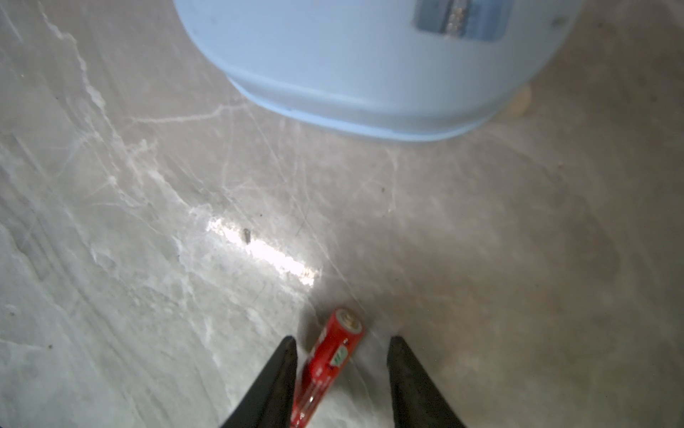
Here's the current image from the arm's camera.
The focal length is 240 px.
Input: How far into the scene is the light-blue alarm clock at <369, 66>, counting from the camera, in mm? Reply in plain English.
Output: The distance between the lens and the light-blue alarm clock at <369, 66> is 50 millimeters.
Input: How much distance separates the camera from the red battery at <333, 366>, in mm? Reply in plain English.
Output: From the lens, the red battery at <333, 366> is about 93 millimeters away.
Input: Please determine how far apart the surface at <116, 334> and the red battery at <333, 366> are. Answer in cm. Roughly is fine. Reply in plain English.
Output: Measured point to point, the surface at <116, 334> and the red battery at <333, 366> are 11 centimeters apart.
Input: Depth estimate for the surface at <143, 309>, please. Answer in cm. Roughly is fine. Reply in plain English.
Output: Relative to the camera, the surface at <143, 309> sits at a depth of 11 centimeters.
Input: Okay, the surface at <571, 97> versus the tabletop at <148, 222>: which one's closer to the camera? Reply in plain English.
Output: Comparing how far the surface at <571, 97> and the tabletop at <148, 222> are from the camera, the nearer is the surface at <571, 97>.
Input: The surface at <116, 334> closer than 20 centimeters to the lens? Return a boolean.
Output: true
